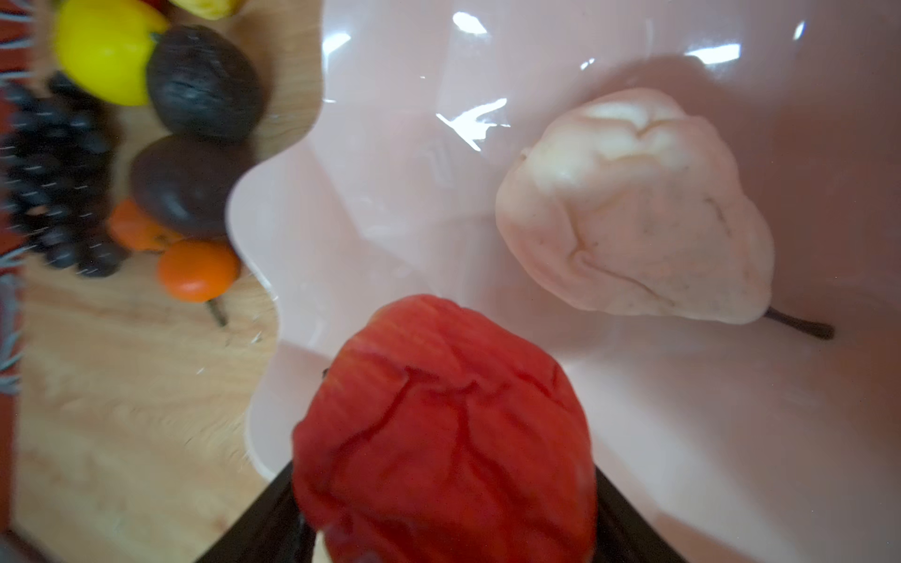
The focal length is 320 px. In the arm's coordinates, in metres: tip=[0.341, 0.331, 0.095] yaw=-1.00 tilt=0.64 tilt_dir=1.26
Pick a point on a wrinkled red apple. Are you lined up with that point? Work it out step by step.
Wrinkled red apple: pixel (439, 428)
Going straight down, the gripper lands at: (435, 451)
Offset right in the image ≈ 0.015 m
Offset up in the image ≈ 0.021 m
Image right, in the arm's axes = (cos(yaw), sin(yaw)) = (cos(-1.00), sin(-1.00)) = (0.540, -0.841)
Image up, in the arm's axes = (-sin(yaw), cos(yaw)) = (0.841, 0.540)
Move = offset right × image right + offset up × image up = 0.015 × (0.540, -0.841) + 0.021 × (0.841, 0.540) = (0.026, -0.001) m
Target = tip + move = (0.341, 0.331) + (0.026, -0.001) = (0.367, 0.330) m
Distance to move = √(0.026² + (-0.001)²) = 0.026 m
Lined up (within 0.02 m)? 0.026 ≥ 0.02, so no
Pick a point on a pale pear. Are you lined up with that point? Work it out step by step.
Pale pear: pixel (634, 209)
Going straight down, the gripper lands at: (435, 451)
Offset right in the image ≈ 0.054 m
Offset up in the image ≈ 0.065 m
Image right, in the arm's axes = (cos(yaw), sin(yaw)) = (cos(-1.00), sin(-1.00)) = (0.540, -0.841)
Image up, in the arm's axes = (-sin(yaw), cos(yaw)) = (0.841, 0.540)
Move = offset right × image right + offset up × image up = 0.054 × (0.540, -0.841) + 0.065 × (0.841, 0.540) = (0.084, -0.010) m
Target = tip + move = (0.341, 0.331) + (0.084, -0.010) = (0.425, 0.321) m
Distance to move = √(0.084² + (-0.010)²) = 0.085 m
Lined up (within 0.02 m)? 0.085 ≥ 0.02, so no
